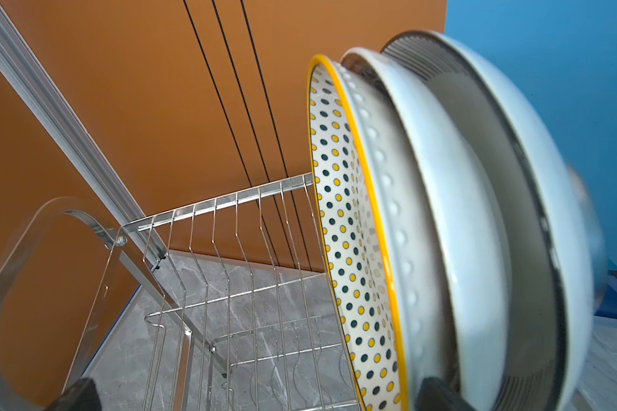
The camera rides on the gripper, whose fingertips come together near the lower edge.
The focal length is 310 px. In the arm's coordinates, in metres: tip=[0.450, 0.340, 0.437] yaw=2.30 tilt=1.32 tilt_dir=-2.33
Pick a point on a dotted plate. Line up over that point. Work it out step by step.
Dotted plate: at (353, 254)
Where the gripper would land: below the image
Error right in the image ≈ 0.045 m
Error up in the image ≈ 0.112 m
Image right, in the arm's axes = (cos(yaw), sin(yaw)) = (cos(2.30), sin(2.30)) = (-0.666, 0.746)
Image up, in the arm's axes = (-sin(yaw), cos(yaw)) = (-0.746, -0.666)
Move = error right × image right + error up × image up = 0.045 × (-0.666, 0.746) + 0.112 × (-0.746, -0.666) = (-0.114, -0.041) m
Goal = tip + move = (0.450, 0.340) + (-0.114, -0.041) = (0.336, 0.299) m
Length of the move = √((-0.114)² + (-0.041)²) = 0.121 m
Lined up before moving (within 0.02 m)? 0.121 ≥ 0.02, so no
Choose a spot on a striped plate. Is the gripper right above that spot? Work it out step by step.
Striped plate: at (527, 234)
Where the gripper would land: below the image
Error right in the image ≈ 0.087 m
Error up in the image ≈ 0.030 m
Image right, in the arm's axes = (cos(yaw), sin(yaw)) = (cos(2.30), sin(2.30)) = (-0.666, 0.746)
Image up, in the arm's axes = (-sin(yaw), cos(yaw)) = (-0.746, -0.666)
Move = error right × image right + error up × image up = 0.087 × (-0.666, 0.746) + 0.030 × (-0.746, -0.666) = (-0.080, 0.045) m
Goal = tip + move = (0.450, 0.340) + (-0.080, 0.045) = (0.370, 0.385) m
Length of the move = √((-0.080)² + 0.045²) = 0.092 m
Lined up (within 0.02 m)? 0.092 ≥ 0.02, so no
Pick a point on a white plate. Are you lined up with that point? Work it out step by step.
White plate: at (421, 214)
Where the gripper would land: below the image
Error right in the image ≈ 0.059 m
Error up in the image ≈ 0.037 m
Image right, in the arm's axes = (cos(yaw), sin(yaw)) = (cos(2.30), sin(2.30)) = (-0.666, 0.746)
Image up, in the arm's axes = (-sin(yaw), cos(yaw)) = (-0.746, -0.666)
Move = error right × image right + error up × image up = 0.059 × (-0.666, 0.746) + 0.037 × (-0.746, -0.666) = (-0.067, 0.019) m
Goal = tip + move = (0.450, 0.340) + (-0.067, 0.019) = (0.383, 0.359) m
Length of the move = √((-0.067)² + 0.019²) = 0.070 m
Lined up (within 0.02 m)? 0.070 ≥ 0.02, so no
